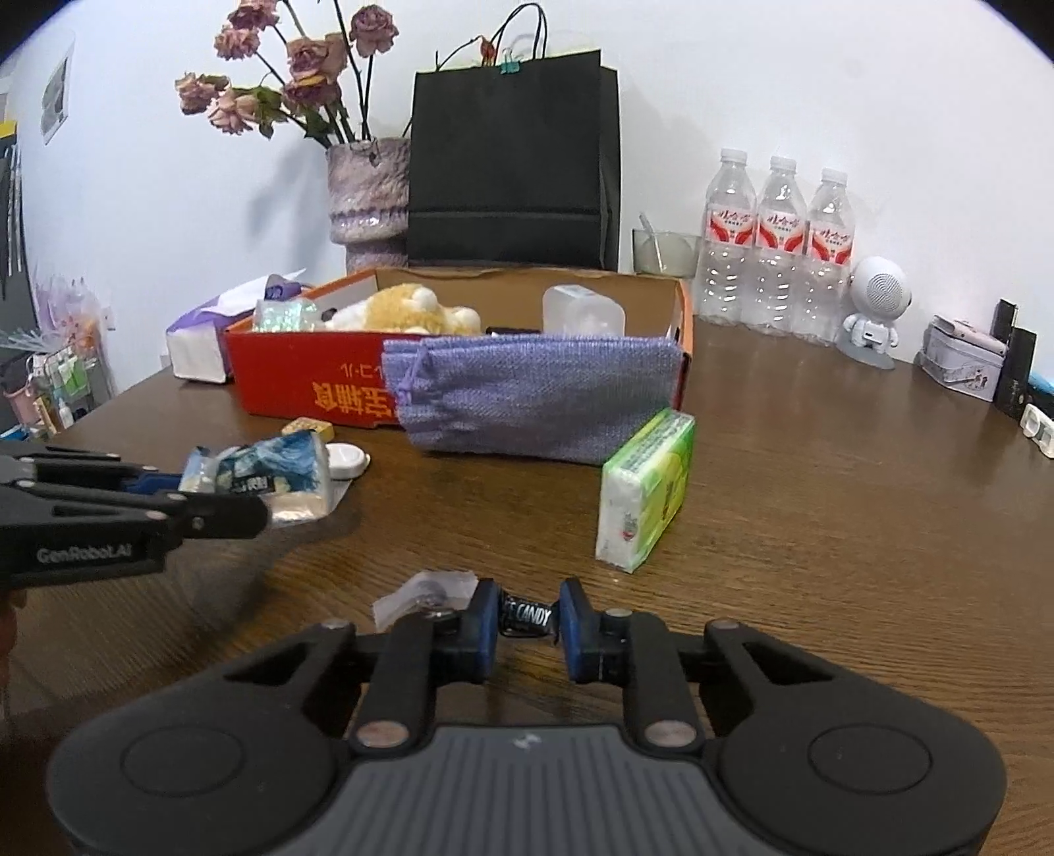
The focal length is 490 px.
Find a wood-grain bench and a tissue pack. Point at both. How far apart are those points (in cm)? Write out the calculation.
Wood-grain bench: pixel (824, 501), depth ≈ 24.8 cm
Tissue pack: pixel (649, 491), depth ≈ 18.7 cm
Offset in the image plane ≈ 12.5 cm
Depth offset = 24.8 - 18.7 = 6.1 cm
Distance = √(offset in the image plane² + depth offset²) = √(12.5² + 6.1²) = 13.9 cm
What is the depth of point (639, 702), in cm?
6.4
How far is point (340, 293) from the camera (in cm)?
43.5
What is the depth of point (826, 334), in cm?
51.3
